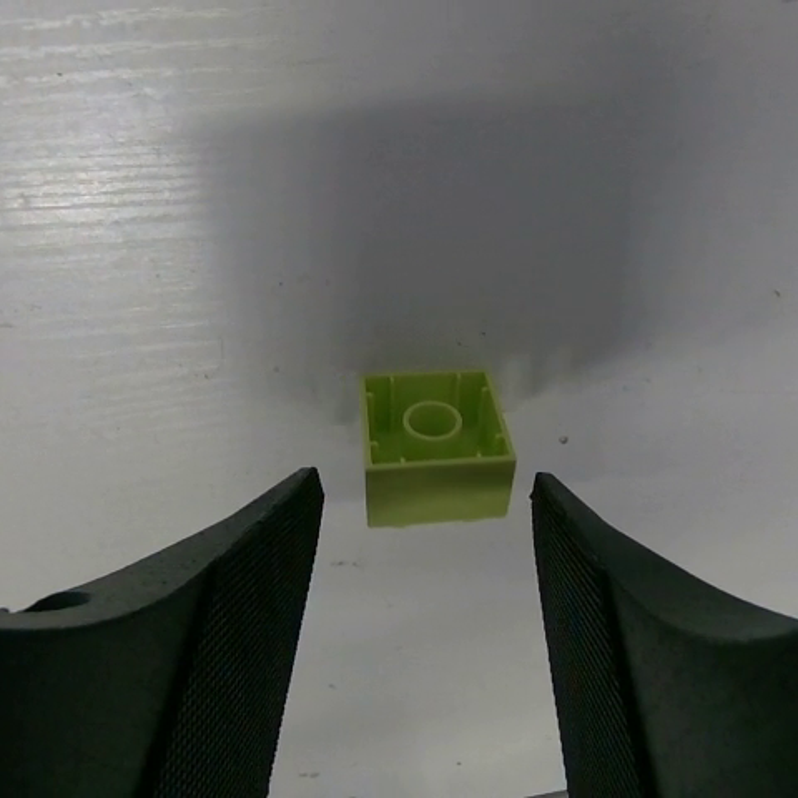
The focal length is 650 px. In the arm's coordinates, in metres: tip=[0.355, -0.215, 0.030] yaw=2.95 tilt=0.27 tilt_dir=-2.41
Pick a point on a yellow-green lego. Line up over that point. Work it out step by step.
Yellow-green lego: at (438, 446)
Going straight down, the gripper lands at: (424, 480)
Error right in the image ≈ 0.002 m
Error up in the image ≈ 0.015 m
Image right, in the arm's axes = (cos(yaw), sin(yaw)) = (cos(2.95), sin(2.95)) = (-0.982, 0.190)
Image up, in the arm's axes = (-sin(yaw), cos(yaw)) = (-0.190, -0.982)
Move = error right × image right + error up × image up = 0.002 × (-0.982, 0.190) + 0.015 × (-0.190, -0.982) = (-0.005, -0.014) m
Goal = tip + move = (0.355, -0.215) + (-0.005, -0.014) = (0.350, -0.229) m
Distance to move = √((-0.005)² + (-0.014)²) = 0.015 m
Lined up to begin with (within 0.02 m)? 0.015 < 0.02, so yes
